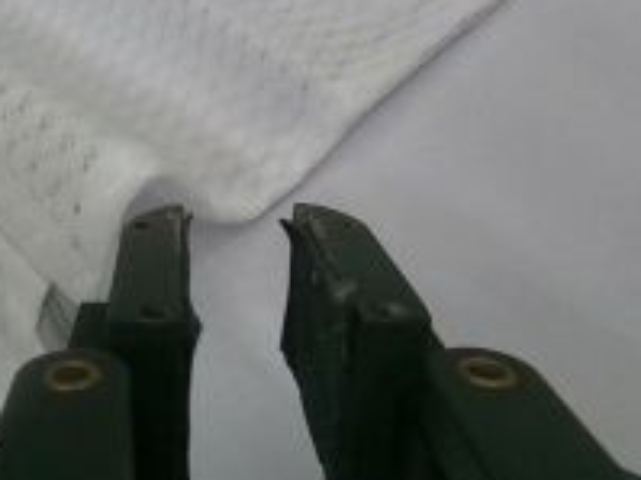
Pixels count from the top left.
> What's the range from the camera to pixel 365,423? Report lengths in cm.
That's 7.8 cm.
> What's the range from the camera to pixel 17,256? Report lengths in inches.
Approximately 5.6 in.
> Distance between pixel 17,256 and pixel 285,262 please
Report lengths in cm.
approx 5.7 cm
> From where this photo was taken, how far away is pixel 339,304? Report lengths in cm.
7.9 cm from the camera.
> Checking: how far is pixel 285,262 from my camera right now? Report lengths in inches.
About 5.8 in.
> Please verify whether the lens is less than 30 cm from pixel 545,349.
Yes.
